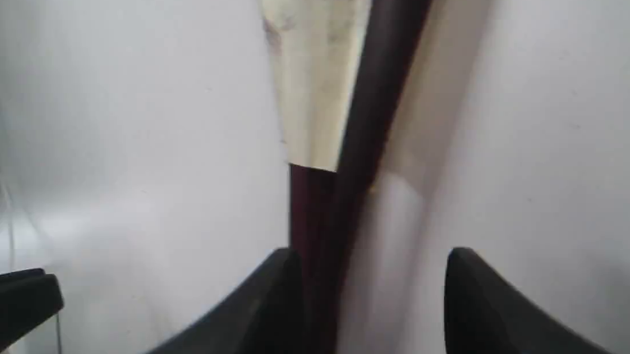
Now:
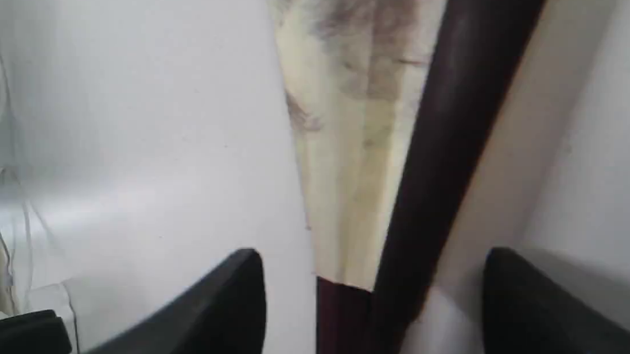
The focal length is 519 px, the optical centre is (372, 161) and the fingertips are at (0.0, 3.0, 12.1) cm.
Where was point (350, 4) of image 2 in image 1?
out of view
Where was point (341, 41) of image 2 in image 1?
out of view
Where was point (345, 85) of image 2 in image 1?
out of view
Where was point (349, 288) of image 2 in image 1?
[317, 171]
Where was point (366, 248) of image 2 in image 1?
[330, 134]
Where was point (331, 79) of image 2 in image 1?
out of view
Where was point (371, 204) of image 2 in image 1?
[335, 94]
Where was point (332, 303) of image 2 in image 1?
[303, 186]
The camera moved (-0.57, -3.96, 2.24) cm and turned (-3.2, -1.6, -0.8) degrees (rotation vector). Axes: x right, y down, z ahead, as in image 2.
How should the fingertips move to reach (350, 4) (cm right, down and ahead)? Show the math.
Match in image 1: out of view, so can't triangulate
Depth ≈ 11.6 cm
Right of the camera = (x - centre x) · depth / focal length = (350 - 372) · 11.6 / 519 = -0.5 cm
Down from the camera = (y - centre y) · depth / focal length = (4 - 161) · 11.6 / 519 = -3.5 cm
Offset = (right, down, depth) - fingertips = (-0.5, -3.5, 11.6) - (0.0, 3.0, 12.1) = (-0.5, -6.5, -0.5) cm
Is that point where the fingertips would close? no
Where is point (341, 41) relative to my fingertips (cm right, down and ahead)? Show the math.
Match in image 1: out of view, so can't triangulate
Depth ≈ 12.0 cm
Right of the camera = (x - centre x) · depth / focal length = (341 - 372) · 12.0 / 519 = -0.7 cm
Down from the camera = (y - centre y) · depth / focal length = (41 - 161) · 12.0 / 519 = -2.8 cm
Offset = (right, down, depth) - fingertips = (-0.7, -2.8, 12.0) - (0.0, 3.0, 12.1) = (-0.7, -5.8, -0.1) cm
Is that point where the fingertips would close? no
